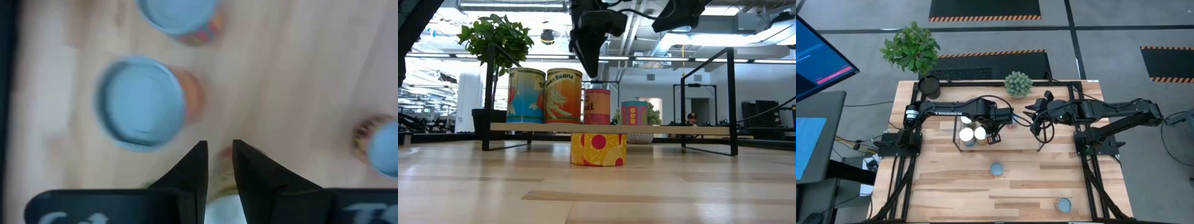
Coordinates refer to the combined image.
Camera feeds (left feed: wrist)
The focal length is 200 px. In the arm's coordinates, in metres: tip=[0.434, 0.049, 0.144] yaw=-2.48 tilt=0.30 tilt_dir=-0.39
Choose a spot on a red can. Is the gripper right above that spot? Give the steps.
Red can: at (142, 102)
Where the gripper would land: (227, 121)
Offset right in the picture: about -0.054 m
Offset up in the picture: about 0.025 m
Picture right, in the arm's axes = (cos(yaw), sin(yaw)) = (cos(-2.48), sin(-2.48)) = (-0.789, -0.614)
Picture up, in the arm's axes = (-sin(yaw), cos(yaw)) = (0.614, -0.789)
Move = offset right * picture right + offset up * picture up = -0.054 * (-0.789, -0.614) + 0.025 * (0.614, -0.789) = (0.058, 0.013) m
New position = tip + move = (0.434, 0.049) + (0.058, 0.013) = (0.492, 0.062) m
Length of the move = sqrt(0.058^2 + 0.013^2) = 0.059 m
Lined up (within 0.02 m)? 0.059 >= 0.02, so no
